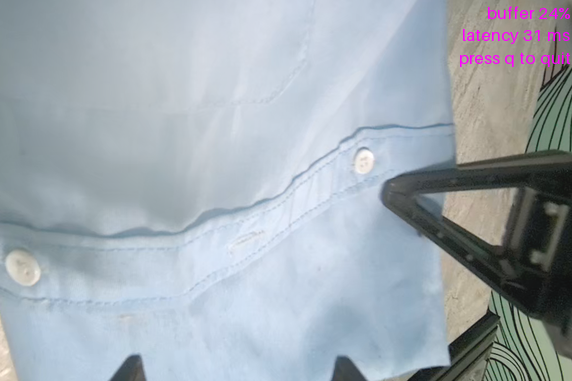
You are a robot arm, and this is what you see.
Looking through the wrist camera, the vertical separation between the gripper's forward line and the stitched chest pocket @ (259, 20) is 7.2 cm up.
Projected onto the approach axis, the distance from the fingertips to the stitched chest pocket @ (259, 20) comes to 5.6 cm.
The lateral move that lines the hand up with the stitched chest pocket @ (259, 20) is 0.8 cm to the right.
